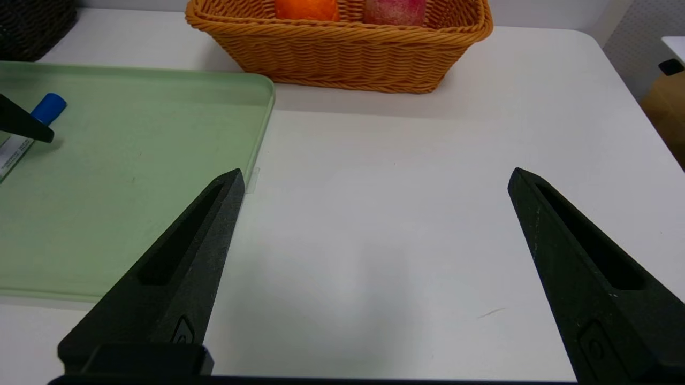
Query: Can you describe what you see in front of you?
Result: I see a white table with a pale green tray on the left, where another dark gripper tip is over a white object with a blue end. At the back there is a brown woven basket with an orange item and a reddish item in it, and part of a dark basket shows in the top left corner. The middle of the table is clear.
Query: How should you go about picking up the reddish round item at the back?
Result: Reach down into it from above and close gently around its sides, keeping clear of the woven rim and the orange item beside it.
Query: Quick one: depth of the dark woven basket at x=32, y=22? Give it in mm.
Result: It's 417 mm away.
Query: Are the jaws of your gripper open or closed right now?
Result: My gripper's jaws are wide open, with nothing between them but the bare tabletop.
